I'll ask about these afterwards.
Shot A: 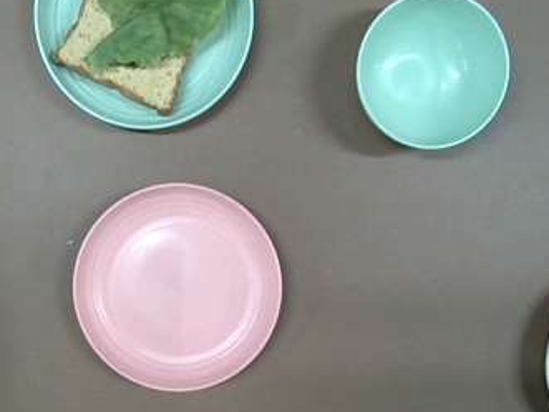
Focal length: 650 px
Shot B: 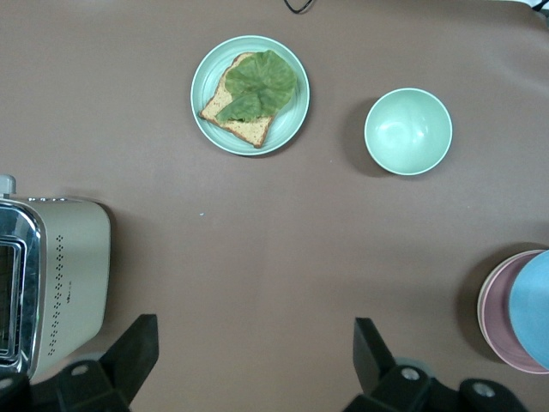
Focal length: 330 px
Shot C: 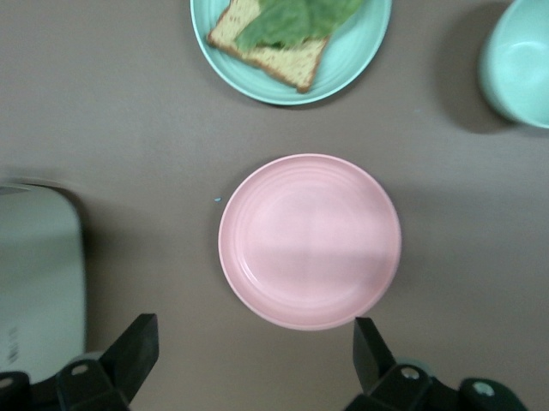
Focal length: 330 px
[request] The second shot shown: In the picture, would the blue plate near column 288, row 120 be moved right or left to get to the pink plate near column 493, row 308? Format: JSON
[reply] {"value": "right"}
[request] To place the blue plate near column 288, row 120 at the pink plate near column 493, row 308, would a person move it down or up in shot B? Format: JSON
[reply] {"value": "down"}
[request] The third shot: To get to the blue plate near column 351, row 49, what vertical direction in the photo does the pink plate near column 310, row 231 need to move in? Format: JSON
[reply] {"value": "up"}
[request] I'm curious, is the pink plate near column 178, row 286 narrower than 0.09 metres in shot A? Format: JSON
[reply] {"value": false}
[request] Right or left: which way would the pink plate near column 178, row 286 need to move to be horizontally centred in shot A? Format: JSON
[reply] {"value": "right"}
